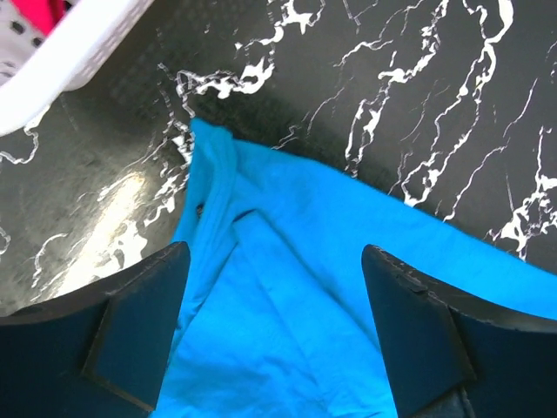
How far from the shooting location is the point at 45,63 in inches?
4.61

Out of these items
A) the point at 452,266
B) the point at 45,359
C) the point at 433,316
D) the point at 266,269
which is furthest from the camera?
the point at 452,266

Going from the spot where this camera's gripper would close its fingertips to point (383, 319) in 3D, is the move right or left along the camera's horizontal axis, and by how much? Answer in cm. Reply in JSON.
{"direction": "right", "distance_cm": 4.1}

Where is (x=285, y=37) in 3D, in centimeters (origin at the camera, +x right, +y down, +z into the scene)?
(0.4, -11.9, 23.1)

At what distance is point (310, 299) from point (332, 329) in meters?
0.03

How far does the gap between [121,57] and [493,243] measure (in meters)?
0.31

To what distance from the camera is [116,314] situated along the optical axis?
8.7 cm

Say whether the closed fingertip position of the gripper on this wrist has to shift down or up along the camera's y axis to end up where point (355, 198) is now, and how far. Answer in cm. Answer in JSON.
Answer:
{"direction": "up", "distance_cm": 2.9}

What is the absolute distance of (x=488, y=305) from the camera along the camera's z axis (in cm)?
8.6

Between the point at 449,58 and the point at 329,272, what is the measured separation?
185 mm

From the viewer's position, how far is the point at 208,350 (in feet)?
0.77

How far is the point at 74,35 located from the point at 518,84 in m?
0.30

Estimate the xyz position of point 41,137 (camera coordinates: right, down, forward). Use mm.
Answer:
(-149, -47, 210)

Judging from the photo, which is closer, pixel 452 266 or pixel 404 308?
pixel 404 308

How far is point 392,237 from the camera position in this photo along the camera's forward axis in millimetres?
254

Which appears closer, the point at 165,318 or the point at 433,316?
the point at 433,316

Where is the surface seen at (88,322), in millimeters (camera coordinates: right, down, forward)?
(-43, 25, 75)

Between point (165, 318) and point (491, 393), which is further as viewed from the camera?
point (165, 318)

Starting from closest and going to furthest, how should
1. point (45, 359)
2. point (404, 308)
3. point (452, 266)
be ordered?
point (45, 359), point (404, 308), point (452, 266)

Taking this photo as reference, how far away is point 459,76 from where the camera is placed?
10.16 inches

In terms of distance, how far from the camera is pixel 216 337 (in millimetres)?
234

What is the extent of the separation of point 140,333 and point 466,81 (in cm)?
28.1

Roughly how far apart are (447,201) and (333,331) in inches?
5.33

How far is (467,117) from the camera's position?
0.862 feet

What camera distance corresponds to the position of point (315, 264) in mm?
243

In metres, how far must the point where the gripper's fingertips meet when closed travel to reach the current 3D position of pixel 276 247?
0.09

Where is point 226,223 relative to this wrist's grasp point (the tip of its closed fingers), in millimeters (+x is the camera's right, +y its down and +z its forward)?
(-33, -12, 78)
